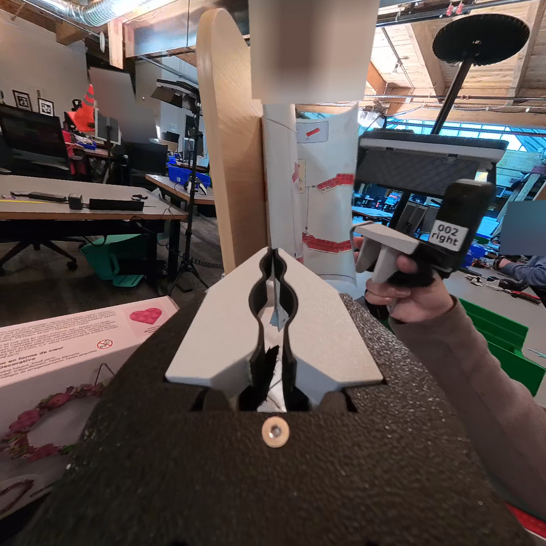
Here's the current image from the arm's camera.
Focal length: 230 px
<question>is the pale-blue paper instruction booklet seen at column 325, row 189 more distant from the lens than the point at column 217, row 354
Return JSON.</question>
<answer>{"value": true}</answer>
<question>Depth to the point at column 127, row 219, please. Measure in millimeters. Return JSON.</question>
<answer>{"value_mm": 1326}</answer>
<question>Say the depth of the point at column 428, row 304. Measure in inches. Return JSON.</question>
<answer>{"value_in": 11.0}</answer>
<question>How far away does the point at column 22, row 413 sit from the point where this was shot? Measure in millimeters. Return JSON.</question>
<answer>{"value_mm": 151}</answer>
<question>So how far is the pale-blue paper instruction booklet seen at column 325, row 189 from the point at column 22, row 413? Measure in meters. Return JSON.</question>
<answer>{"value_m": 0.274}</answer>
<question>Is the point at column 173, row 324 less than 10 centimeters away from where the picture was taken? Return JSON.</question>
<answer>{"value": true}</answer>
